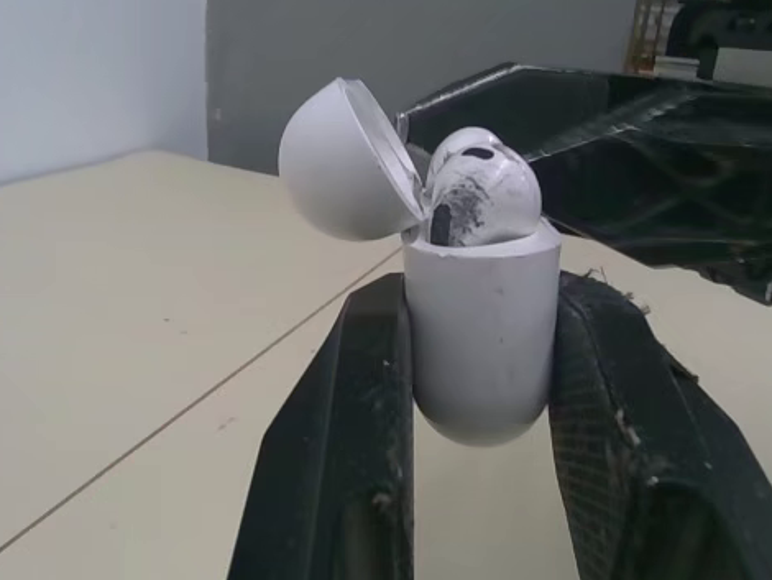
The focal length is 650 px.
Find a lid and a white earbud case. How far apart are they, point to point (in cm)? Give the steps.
Lid: pixel (339, 163), depth ≈ 7.7 cm
White earbud case: pixel (477, 340), depth ≈ 7.7 cm
Difference in the image plane ≈ 2.7 cm
Depth difference = 7.7 − 7.7 = 0.0 cm
Distance = √(difference in the image plane² + depth difference²) = √(2.7² + 0.0²) = 2.7 cm
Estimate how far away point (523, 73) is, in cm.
9.8
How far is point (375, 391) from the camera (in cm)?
6.7
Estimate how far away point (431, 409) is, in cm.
8.4
